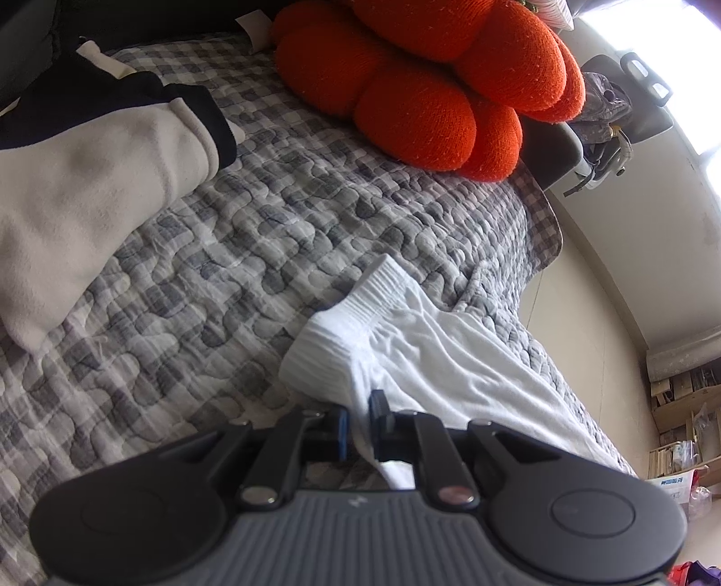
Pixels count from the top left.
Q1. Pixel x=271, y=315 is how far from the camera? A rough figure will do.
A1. 0.19 m

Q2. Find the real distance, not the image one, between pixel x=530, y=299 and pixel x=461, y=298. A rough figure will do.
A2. 1.06 m

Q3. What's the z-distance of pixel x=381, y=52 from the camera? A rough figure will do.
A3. 0.25 m

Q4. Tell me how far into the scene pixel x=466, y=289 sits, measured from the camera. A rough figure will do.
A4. 0.26 m

